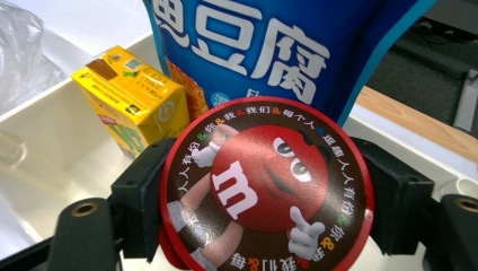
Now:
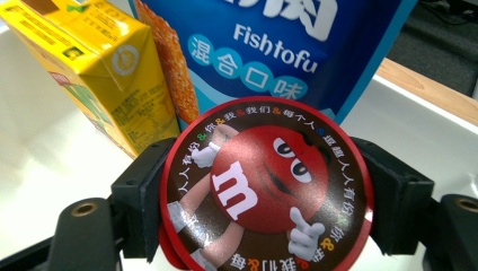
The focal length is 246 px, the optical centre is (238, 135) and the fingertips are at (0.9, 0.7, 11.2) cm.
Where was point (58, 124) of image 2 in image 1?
[94, 152]
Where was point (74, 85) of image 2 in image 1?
[120, 125]
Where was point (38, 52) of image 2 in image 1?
[97, 103]
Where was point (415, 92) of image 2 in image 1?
[393, 117]
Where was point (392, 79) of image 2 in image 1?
[373, 106]
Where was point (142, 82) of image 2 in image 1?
[174, 124]
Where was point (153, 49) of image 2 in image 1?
[184, 100]
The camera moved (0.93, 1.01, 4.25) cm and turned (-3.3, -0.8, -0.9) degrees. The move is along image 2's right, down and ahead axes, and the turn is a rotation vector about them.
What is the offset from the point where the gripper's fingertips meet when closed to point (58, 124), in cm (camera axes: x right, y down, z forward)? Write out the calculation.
In image 1: (94, 152)
Lens distortion: small
Corrected for the turn = (94, 152) rotated by (3.3, 0.8, 0.9) degrees = (99, 136)
Parallax in x = 99 - 58 = 41 px
Pixels from centre = 99 - 238 = -139 px
Depth = (focal length * move right - pixels from centre * move ahead) / parallax = (246 * 0.93 - (-139) * 4.25) / 41 = (228.78 - (-590.75)) / 41 = 819.53 / 41 = 20.0 cm
Right of the camera: about -14.8 cm
Down from the camera: about -0.9 cm
From the fingertips = (right, down, depth) - fingertips = (-14.8, -0.9, 20.0) - (0.9, 0.7, 11.2) = (-15.7, -1.6, 8.8) cm
Between the fingers? no
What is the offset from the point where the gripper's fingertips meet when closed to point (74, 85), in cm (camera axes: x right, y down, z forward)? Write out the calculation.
In image 1: (120, 125)
Lens distortion: small
Corrected for the turn = (120, 125) rotated by (3.3, 0.8, 0.9) degrees = (124, 109)
Parallax in x = 124 - 74 = 50 px
Pixels from centre = 124 - 238 = -114 px
Depth = (focal length * move right - pixels from centre * move ahead) / parallax = (246 * 0.93 - (-114) * 4.25) / 50 = (228.78 - (-484.5)) / 50 = 713.28 / 50 = 14.3 cm
Right of the camera = (x - centre x) * depth / focal length = (74 - 238) * 14.3 / 246 = -9.5 cm
Down from the camera = (y - centre y) * depth / focal length = (85 - 135) * 14.3 / 246 = -2.9 cm
From the fingertips = (right, down, depth) - fingertips = (-9.5, -2.9, 14.3) - (0.9, 0.7, 11.2) = (-10.4, -3.6, 3.1) cm
Between the fingers? no
